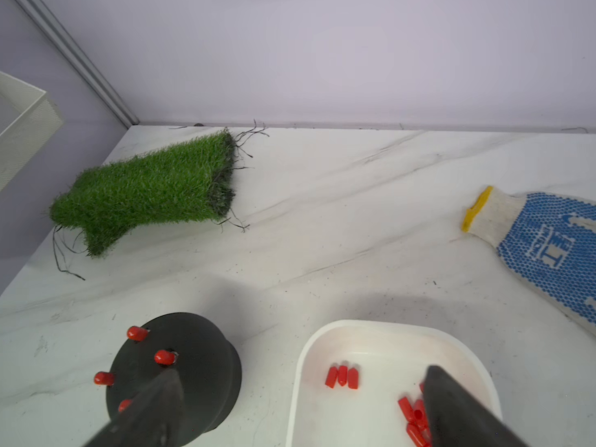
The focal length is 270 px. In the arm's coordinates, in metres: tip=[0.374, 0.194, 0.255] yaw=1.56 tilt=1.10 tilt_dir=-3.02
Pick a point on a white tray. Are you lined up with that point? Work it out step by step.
White tray: at (347, 437)
Going straight down, the gripper lands at: (355, 418)
Gap right in the image ≈ -0.009 m
Gap up in the image ≈ -0.014 m
Image right, in the arm's axes = (cos(yaw), sin(yaw)) = (cos(1.56), sin(1.56)) = (0.011, 1.000)
Image up, in the arm's axes = (-sin(yaw), cos(yaw)) = (-1.000, 0.011)
Move = gap right * image right + gap up * image up = -0.009 * (0.011, 1.000) + (-0.014) * (-1.000, 0.011) = (0.014, -0.009) m
New position = tip + move = (0.374, 0.194) + (0.014, -0.009) = (0.388, 0.185) m
Length of the move = sqrt(0.014^2 + (-0.009)^2) = 0.017 m
Lined up (within 0.02 m)? 0.017 < 0.02, so yes
